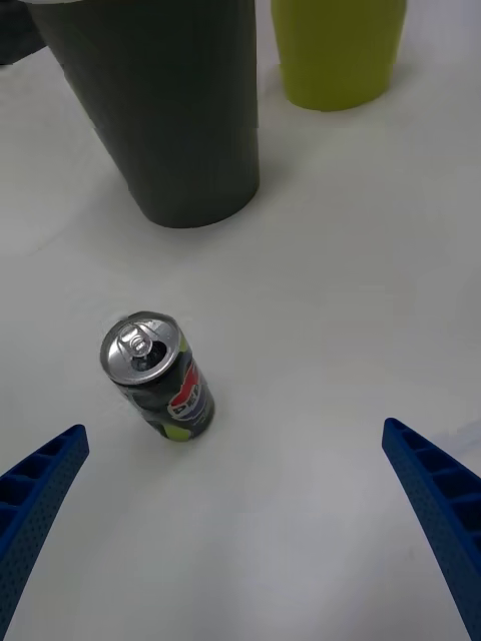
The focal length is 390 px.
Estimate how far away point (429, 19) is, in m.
0.667
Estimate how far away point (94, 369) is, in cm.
36.3
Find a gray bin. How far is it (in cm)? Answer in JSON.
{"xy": [161, 111], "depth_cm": 33.9}
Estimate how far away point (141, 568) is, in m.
0.263
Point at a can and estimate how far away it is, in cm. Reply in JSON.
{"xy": [161, 376], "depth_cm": 23.2}
